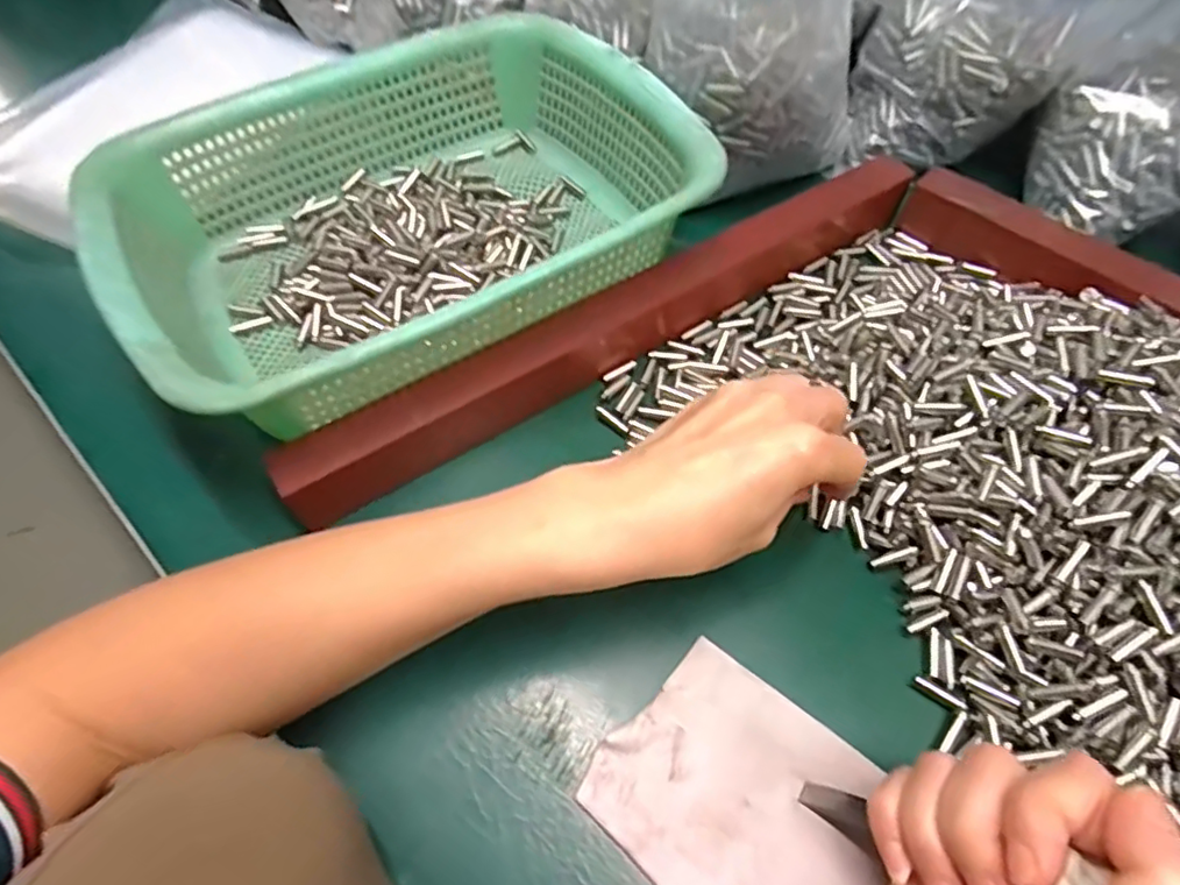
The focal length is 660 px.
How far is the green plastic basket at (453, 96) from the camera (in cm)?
36.4
